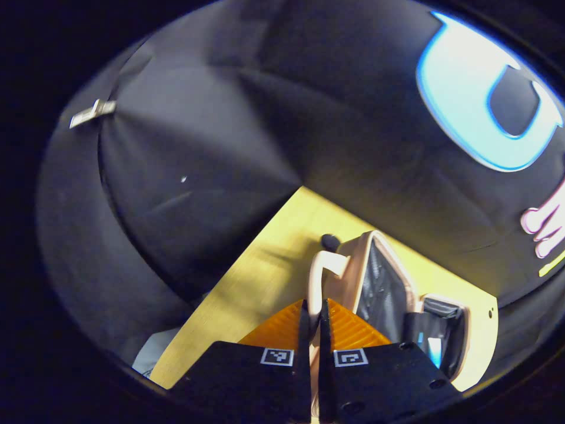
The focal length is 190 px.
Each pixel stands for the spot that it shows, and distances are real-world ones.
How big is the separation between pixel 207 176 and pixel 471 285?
0.973 metres

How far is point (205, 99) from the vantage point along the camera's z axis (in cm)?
26.9

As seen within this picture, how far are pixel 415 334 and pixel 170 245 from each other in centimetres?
56.6

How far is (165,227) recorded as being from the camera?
0.406 m

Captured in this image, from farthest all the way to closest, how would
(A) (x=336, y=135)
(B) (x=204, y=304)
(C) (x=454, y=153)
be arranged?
(A) (x=336, y=135), (B) (x=204, y=304), (C) (x=454, y=153)

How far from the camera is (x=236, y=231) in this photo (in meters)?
0.488

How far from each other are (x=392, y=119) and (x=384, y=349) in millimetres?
308

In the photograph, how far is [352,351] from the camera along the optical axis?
5.8 cm

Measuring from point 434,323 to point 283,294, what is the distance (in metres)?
0.359

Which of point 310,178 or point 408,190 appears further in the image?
point 310,178

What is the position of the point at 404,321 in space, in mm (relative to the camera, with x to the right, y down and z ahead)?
(205, 227, 234)

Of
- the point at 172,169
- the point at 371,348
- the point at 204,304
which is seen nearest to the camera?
the point at 371,348

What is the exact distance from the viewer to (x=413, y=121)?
0.200 metres

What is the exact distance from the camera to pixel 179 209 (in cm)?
42.1

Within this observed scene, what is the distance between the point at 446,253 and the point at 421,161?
35.8 centimetres

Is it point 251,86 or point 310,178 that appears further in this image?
point 310,178

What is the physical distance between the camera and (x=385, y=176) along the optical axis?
1.065ft

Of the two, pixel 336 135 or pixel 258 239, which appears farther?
pixel 258 239

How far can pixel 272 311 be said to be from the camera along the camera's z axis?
0.284 metres

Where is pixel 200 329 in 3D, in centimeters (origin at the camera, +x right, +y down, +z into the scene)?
(-14.5, 20.6, 22.8)

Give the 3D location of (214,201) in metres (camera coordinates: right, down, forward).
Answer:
(-0.177, -0.030, 0.470)

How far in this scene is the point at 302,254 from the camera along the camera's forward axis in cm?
38.7

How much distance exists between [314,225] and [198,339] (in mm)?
376
